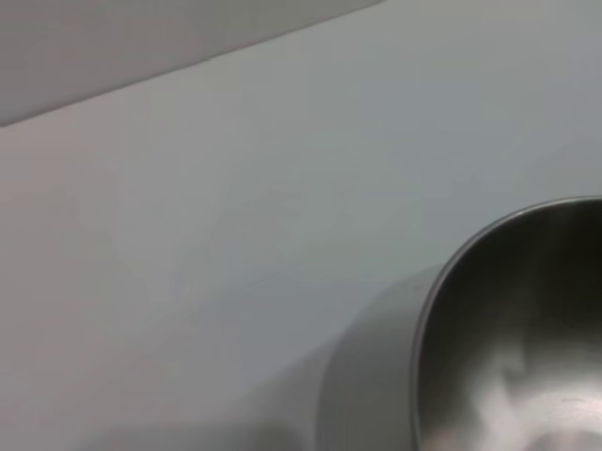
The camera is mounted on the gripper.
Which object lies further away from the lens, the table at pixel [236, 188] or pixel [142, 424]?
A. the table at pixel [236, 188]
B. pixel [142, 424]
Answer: A
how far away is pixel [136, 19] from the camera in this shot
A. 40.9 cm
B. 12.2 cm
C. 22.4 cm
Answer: A
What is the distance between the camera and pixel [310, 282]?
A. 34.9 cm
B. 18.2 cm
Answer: A
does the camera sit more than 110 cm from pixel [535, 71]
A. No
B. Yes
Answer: A
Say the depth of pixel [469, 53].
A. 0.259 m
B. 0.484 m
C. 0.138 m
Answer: B
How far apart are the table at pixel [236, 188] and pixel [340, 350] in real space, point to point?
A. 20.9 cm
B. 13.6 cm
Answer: B
